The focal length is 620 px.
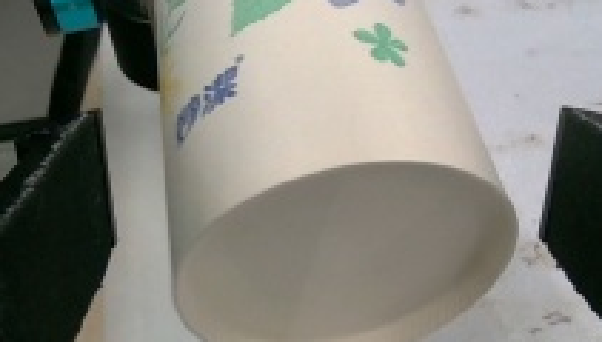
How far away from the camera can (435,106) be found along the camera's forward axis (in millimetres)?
87

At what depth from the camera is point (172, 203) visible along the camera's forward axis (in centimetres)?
9.1

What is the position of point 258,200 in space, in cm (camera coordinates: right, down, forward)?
(-0.6, 0.4, 7.9)

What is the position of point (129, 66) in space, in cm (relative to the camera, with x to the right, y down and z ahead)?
(-3.9, -2.3, 13.9)

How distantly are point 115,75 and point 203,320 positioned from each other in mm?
322

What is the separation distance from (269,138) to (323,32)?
19 millimetres

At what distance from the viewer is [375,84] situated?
8.5cm

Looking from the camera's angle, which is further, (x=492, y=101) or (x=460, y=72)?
(x=460, y=72)

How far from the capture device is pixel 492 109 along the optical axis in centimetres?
32.7

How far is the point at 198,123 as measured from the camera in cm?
9.0

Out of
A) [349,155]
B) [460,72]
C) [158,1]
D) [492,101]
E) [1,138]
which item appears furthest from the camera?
[1,138]

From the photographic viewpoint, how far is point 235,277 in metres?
0.090

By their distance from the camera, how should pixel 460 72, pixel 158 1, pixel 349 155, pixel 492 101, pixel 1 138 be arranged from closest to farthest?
1. pixel 349 155
2. pixel 158 1
3. pixel 492 101
4. pixel 460 72
5. pixel 1 138

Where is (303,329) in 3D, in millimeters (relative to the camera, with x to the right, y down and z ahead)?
(0, 27, 104)

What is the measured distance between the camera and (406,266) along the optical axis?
97mm

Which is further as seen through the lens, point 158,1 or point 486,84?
point 486,84

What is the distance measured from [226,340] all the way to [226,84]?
0.135ft

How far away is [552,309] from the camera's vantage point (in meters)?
0.228

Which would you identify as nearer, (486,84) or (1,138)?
(486,84)

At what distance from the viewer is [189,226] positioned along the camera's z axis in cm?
8.4

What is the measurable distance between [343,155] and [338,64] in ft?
0.051
